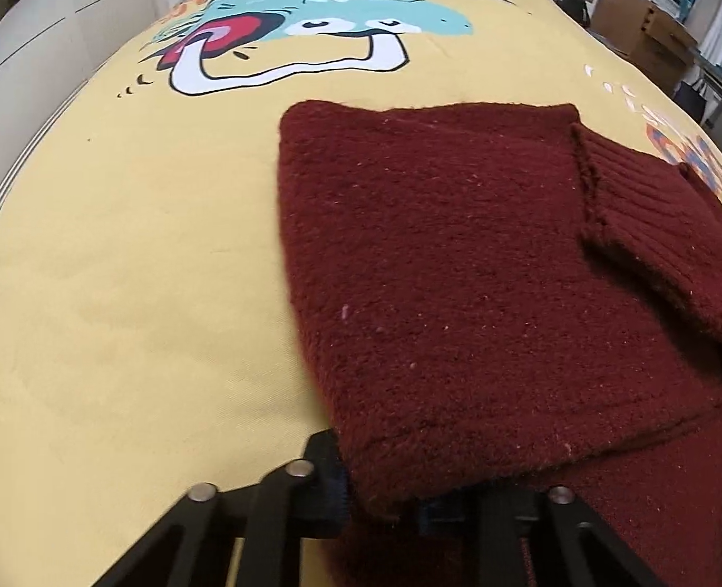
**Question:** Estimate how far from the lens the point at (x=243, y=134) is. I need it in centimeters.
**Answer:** Looks like 18.9 centimeters.

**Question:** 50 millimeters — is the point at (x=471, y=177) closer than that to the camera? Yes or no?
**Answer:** no

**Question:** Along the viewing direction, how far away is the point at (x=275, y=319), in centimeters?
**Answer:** 13.2 centimeters or so.

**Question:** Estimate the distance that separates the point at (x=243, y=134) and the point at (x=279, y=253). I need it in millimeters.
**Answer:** The distance is about 107 millimeters.

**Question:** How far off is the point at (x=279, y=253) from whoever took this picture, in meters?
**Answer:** About 0.146 meters.

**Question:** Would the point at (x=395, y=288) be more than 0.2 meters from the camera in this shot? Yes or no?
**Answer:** no

